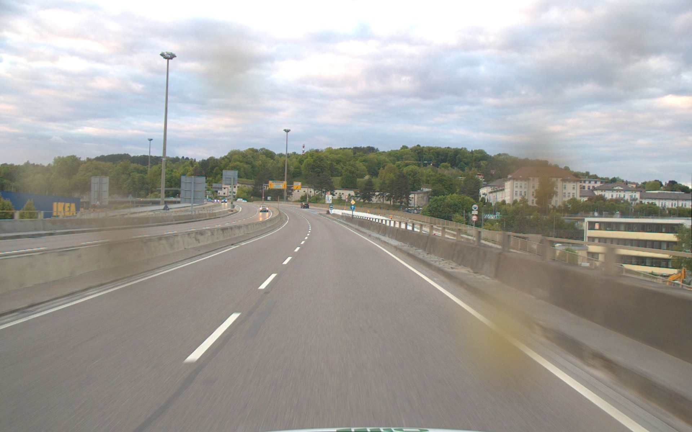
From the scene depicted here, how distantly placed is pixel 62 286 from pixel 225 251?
12193 mm

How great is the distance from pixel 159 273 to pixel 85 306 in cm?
506

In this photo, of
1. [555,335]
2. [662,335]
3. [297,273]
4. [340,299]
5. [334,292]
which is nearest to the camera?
[662,335]

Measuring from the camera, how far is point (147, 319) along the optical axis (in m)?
8.33

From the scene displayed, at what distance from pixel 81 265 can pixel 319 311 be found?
6366 mm

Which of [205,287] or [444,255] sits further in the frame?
[444,255]

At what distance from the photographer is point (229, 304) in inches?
383

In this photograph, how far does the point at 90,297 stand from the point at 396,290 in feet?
18.9

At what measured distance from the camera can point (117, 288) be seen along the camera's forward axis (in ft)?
37.9

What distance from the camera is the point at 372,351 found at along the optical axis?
21.7ft

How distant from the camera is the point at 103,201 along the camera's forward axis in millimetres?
77302

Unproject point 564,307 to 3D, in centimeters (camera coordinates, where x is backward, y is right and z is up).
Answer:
(-861, 315, -134)

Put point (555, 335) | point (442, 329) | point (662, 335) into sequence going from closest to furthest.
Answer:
point (662, 335)
point (555, 335)
point (442, 329)

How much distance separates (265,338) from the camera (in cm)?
711

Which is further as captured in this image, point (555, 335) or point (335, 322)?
point (335, 322)

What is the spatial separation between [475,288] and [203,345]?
6.17 meters

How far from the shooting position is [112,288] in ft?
37.6

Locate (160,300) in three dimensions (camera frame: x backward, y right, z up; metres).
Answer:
(-10.21, -3.35, -1.47)

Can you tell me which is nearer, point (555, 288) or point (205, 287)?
point (555, 288)

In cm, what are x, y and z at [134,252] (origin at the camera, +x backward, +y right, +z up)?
(-1605, -598, -106)

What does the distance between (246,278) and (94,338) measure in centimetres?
676

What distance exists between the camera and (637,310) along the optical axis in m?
6.69

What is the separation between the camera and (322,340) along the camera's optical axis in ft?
23.3
